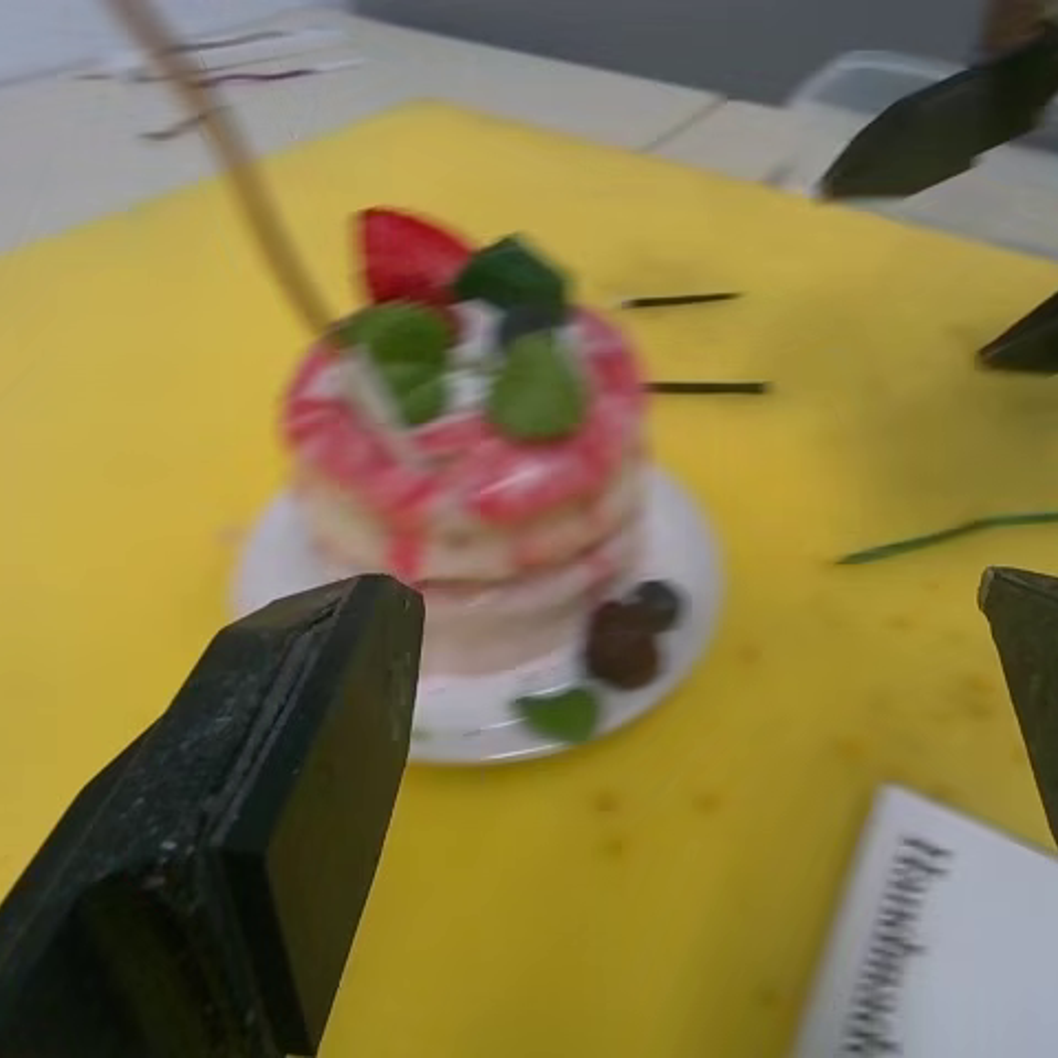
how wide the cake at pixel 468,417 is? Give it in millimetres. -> 73
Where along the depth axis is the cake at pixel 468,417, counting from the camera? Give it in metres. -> 0.160
